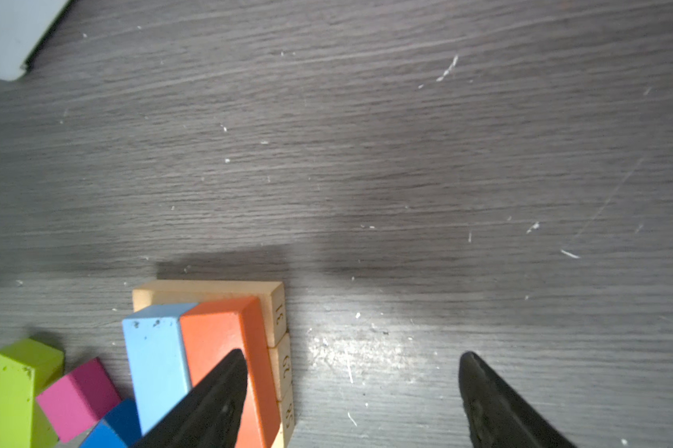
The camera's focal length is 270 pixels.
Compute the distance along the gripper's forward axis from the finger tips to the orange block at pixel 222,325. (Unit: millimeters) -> 19
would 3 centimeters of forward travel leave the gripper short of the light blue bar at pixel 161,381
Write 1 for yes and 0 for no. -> 0
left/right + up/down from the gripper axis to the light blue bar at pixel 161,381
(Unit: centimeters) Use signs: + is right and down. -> -8.6, 3.0
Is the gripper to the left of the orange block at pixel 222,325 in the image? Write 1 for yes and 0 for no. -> 0
